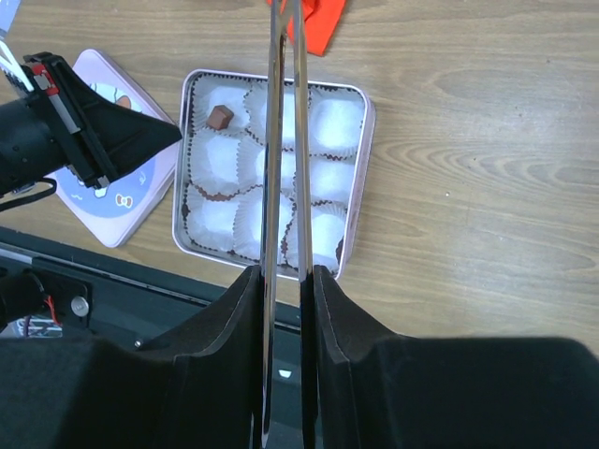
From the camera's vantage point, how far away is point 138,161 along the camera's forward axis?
0.328 meters

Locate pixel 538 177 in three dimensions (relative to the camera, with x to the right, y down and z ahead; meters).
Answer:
(0.215, -0.045, 0.330)

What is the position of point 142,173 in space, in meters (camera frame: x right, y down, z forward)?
(-0.190, -0.063, 0.437)

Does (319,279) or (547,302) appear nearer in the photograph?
(319,279)

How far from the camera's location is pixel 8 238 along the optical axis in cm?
53.8

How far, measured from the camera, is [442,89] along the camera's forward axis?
340mm

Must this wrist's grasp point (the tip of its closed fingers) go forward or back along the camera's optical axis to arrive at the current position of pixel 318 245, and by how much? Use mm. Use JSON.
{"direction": "forward", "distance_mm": 234}

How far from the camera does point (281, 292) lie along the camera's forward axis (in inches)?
16.63

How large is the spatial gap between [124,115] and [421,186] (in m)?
0.278

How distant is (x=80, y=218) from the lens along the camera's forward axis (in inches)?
18.71

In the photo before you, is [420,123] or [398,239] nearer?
[420,123]

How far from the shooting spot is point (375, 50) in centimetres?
35.1

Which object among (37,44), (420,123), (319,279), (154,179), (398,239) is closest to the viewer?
(319,279)

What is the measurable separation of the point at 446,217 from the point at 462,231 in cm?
2.0

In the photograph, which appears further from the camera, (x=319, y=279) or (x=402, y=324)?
(x=402, y=324)

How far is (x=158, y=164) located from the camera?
0.428 meters

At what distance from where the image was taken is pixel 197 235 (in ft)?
1.355

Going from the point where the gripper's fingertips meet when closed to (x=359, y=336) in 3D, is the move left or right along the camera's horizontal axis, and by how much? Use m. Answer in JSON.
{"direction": "right", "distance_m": 0.018}

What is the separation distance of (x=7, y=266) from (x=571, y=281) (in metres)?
0.719

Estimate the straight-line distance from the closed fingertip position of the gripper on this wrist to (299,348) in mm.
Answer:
307

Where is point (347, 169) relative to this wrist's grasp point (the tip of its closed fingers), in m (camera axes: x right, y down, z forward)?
(0.051, -0.076, 0.216)

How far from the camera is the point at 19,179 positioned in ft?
0.869

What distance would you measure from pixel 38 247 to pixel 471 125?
1.911 ft

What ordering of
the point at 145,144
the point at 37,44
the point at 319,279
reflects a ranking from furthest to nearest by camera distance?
the point at 37,44 → the point at 145,144 → the point at 319,279

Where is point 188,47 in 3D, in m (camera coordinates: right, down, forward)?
(-0.126, -0.199, 0.405)

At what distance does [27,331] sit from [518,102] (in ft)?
2.322

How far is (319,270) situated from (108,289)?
0.457 meters
